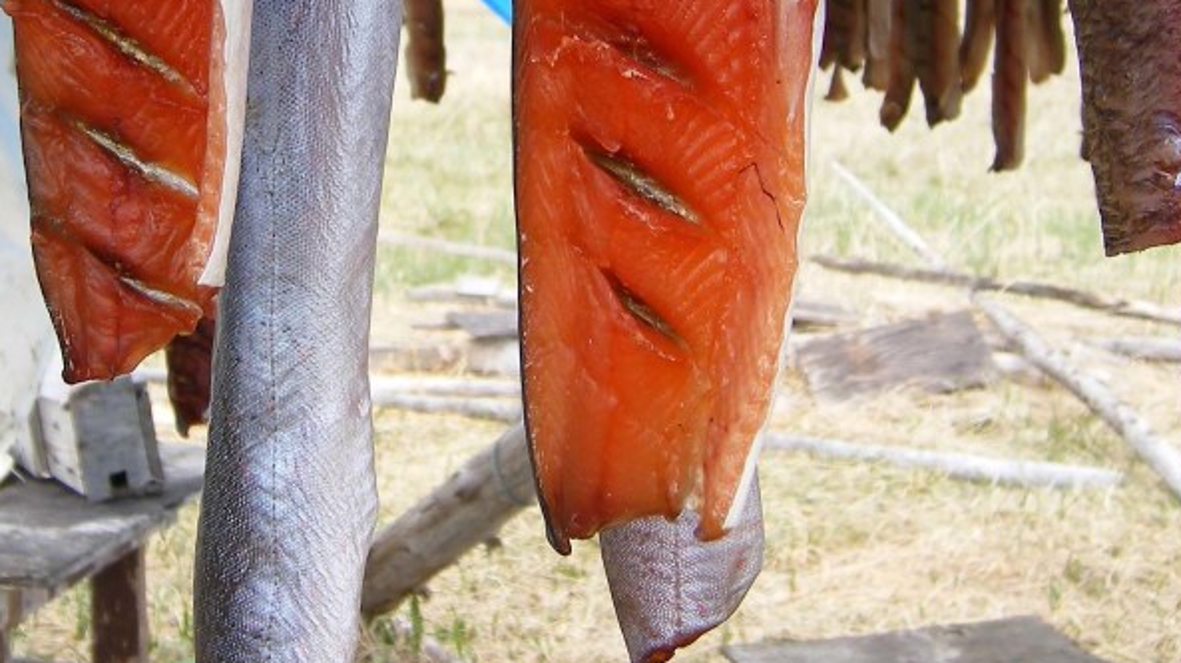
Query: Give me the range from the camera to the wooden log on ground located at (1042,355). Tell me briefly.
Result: 5.00 m, roughly.
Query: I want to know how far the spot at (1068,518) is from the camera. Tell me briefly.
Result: About 4.25 m.
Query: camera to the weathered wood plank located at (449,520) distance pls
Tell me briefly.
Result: It's roughly 3.39 m from the lens.
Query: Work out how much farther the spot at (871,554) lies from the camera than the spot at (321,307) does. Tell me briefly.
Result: The gap is 2.43 m.
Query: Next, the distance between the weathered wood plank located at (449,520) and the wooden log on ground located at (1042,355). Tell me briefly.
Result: Approximately 1.93 m.
